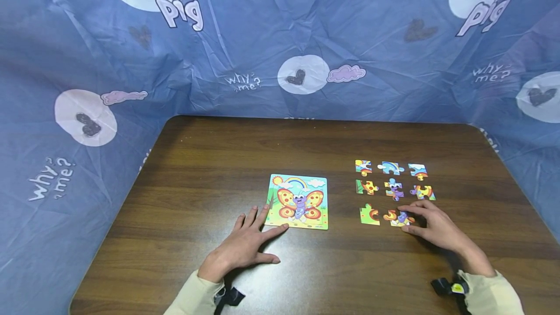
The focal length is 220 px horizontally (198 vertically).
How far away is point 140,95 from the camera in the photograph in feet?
1.671

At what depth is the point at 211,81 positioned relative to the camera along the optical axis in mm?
557

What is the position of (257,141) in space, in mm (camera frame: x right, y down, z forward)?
(-74, -55, 661)

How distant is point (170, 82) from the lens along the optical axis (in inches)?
22.92

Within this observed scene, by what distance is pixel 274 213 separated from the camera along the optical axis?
524 millimetres

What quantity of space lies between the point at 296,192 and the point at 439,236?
305 mm

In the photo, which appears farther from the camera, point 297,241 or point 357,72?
point 357,72

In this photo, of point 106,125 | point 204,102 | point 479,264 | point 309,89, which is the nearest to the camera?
point 479,264

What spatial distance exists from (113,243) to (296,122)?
58.9cm

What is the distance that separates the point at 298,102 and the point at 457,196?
1.611 feet

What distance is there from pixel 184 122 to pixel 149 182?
0.242 m

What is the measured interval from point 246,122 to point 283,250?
17.46 inches

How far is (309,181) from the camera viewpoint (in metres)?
0.576

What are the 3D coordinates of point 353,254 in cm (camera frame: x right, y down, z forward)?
(15.1, 22.8, 47.0)

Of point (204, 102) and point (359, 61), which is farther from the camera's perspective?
point (204, 102)

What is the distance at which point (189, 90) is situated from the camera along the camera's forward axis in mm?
627

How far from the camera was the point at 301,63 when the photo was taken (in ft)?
1.637

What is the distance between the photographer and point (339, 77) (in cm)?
54.6

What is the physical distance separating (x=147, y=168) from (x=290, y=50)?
1.633 feet

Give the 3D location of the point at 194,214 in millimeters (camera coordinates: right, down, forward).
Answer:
(-210, 149, 525)

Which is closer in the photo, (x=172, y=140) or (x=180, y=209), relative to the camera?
(x=180, y=209)

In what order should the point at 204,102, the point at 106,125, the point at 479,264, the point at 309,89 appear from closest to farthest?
the point at 479,264
the point at 106,125
the point at 309,89
the point at 204,102

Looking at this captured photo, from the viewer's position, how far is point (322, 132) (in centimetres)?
69.4
